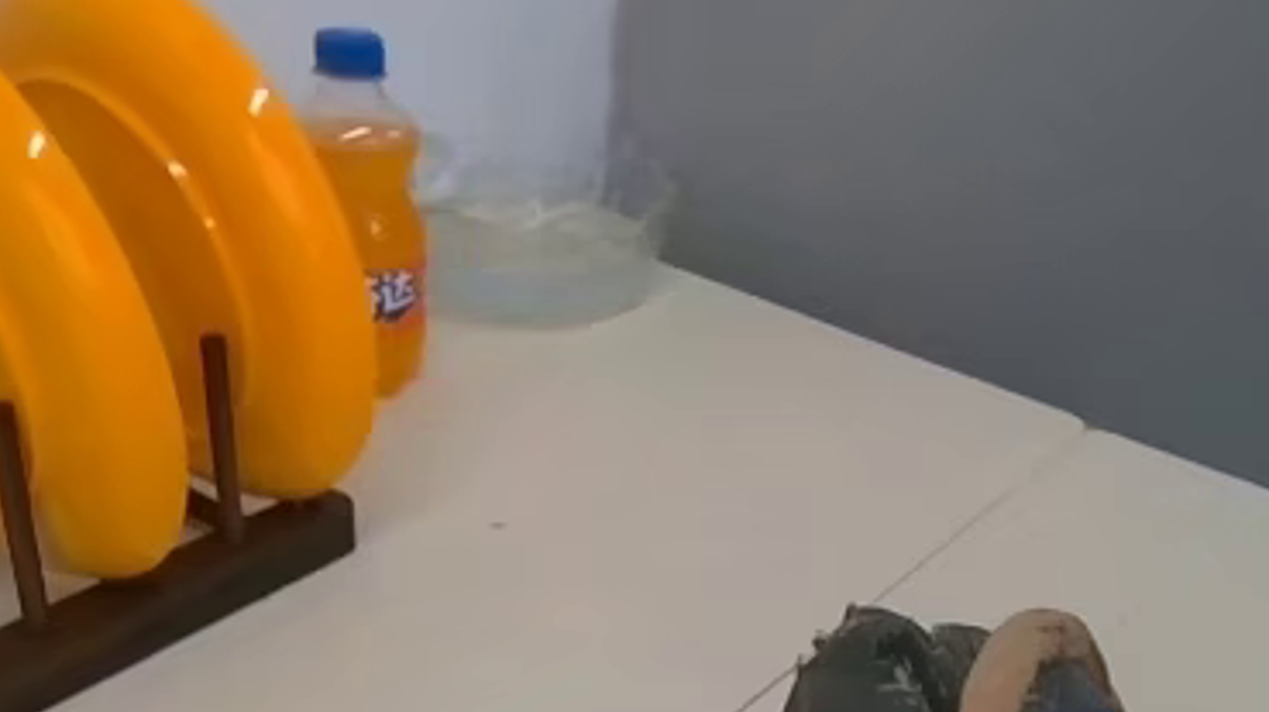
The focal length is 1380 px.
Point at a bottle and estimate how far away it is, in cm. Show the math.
Pixel: (366, 139)
Endpoints: (333, 29), (422, 343)
Size in the image = sqrt((422 - 333)**2 + (343 - 29)**2) = 326 px
Real size ~ 14.0 cm
Depth = focal length * real size / size in the image = 1380 * 14.0 / 326 = 59.3 cm
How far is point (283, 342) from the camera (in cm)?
40.6
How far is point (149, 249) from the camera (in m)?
0.407
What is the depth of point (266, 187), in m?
0.381
